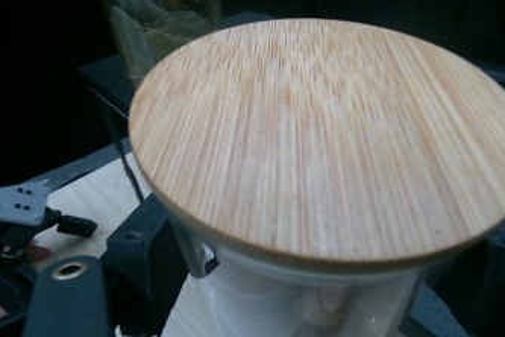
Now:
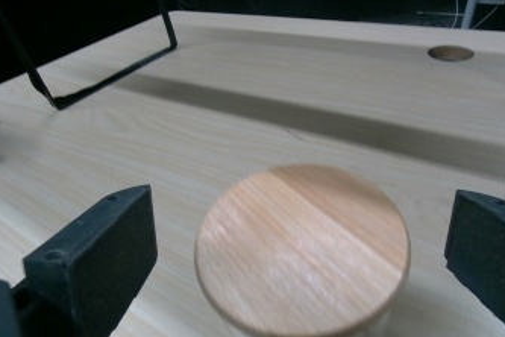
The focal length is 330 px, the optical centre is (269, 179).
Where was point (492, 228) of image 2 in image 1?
on the gripper
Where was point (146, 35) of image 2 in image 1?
hidden
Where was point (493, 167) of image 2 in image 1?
out of view
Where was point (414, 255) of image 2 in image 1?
out of view
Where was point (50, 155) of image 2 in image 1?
hidden
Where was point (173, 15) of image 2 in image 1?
hidden
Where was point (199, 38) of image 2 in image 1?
hidden
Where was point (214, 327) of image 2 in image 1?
out of view
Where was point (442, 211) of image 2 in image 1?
out of view
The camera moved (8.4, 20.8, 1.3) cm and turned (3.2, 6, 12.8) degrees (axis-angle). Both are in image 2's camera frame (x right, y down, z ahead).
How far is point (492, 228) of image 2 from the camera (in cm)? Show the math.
Same point in image 1: it moves with the camera, so can't triangulate
Estimated depth ~ 7.7 cm
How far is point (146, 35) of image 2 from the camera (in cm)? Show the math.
Same point in image 1: hidden, so can't triangulate
Estimated depth ~ 57.1 cm
